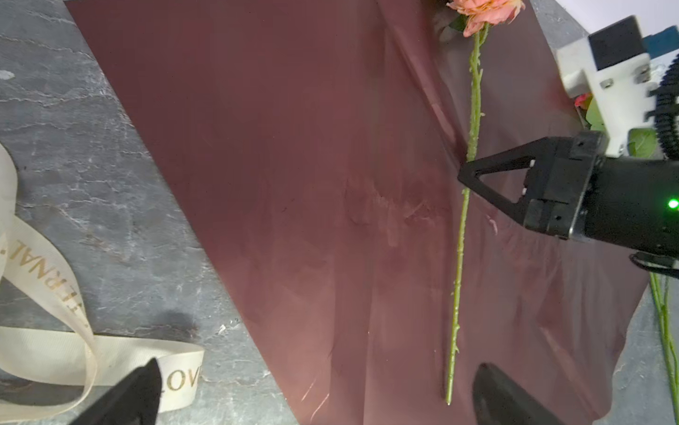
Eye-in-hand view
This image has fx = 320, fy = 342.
(1) Given the flat dark red wrapping paper @ (x=291, y=123) and the spot at (x=636, y=374), return the one closer to the camera.
Solution: the flat dark red wrapping paper @ (x=291, y=123)
(2) More than 510 millimeters between the camera and the spot at (x=355, y=340)?
Solution: no
(3) Work out how far the spot at (x=355, y=340) is from the flat dark red wrapping paper @ (x=291, y=123).
Solution: 173 millimeters
(4) What's the 3D distance the spot at (x=168, y=305) to the spot at (x=165, y=172)?
Solution: 82 millimeters
